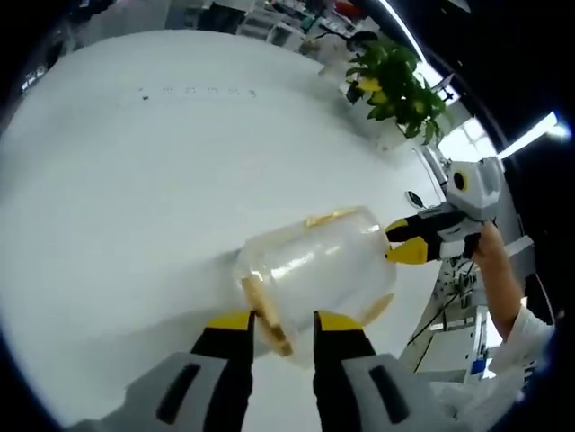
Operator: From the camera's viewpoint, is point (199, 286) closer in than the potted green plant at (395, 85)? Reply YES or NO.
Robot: YES.
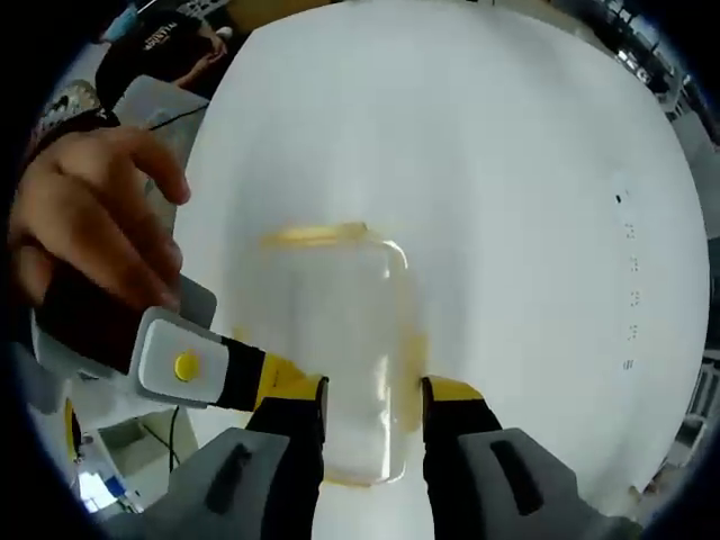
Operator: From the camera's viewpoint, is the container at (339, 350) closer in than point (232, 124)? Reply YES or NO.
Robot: YES.
